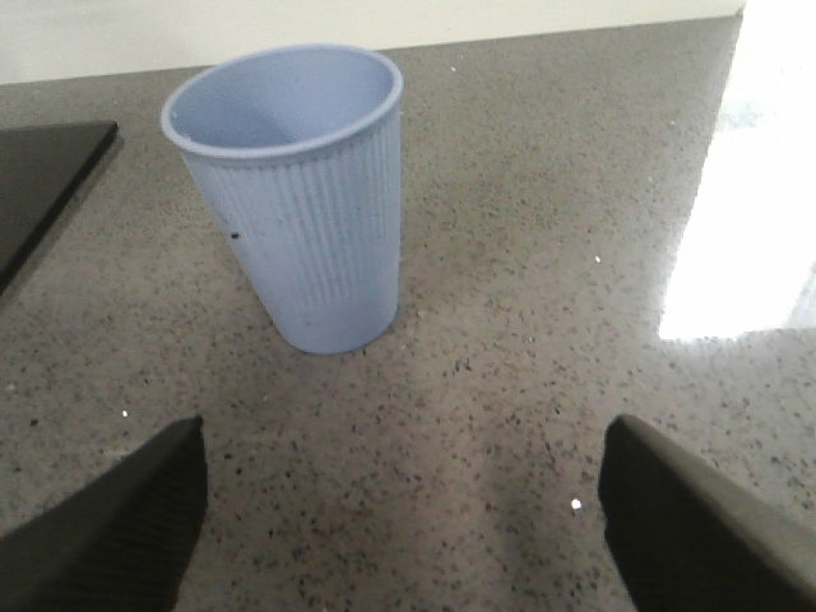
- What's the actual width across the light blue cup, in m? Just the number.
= 0.07
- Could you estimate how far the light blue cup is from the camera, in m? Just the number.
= 0.26
